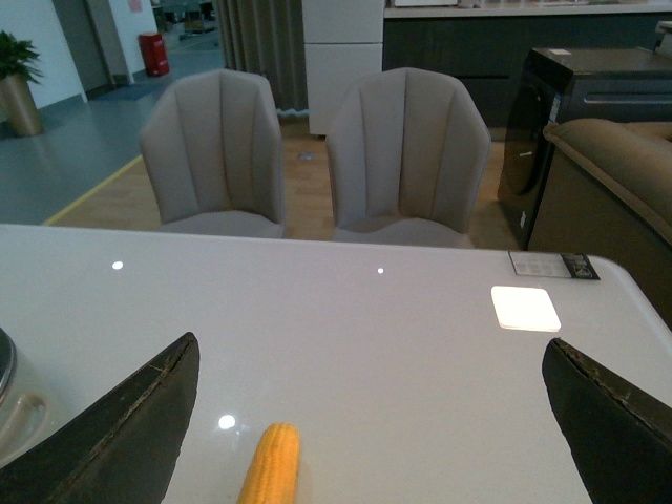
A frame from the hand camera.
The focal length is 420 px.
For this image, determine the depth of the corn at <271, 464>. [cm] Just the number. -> 37.4
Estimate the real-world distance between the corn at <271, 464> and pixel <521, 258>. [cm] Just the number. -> 59.2
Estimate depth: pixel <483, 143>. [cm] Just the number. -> 111.5
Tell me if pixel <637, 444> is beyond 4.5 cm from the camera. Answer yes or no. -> yes
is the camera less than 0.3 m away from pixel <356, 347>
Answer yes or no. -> no
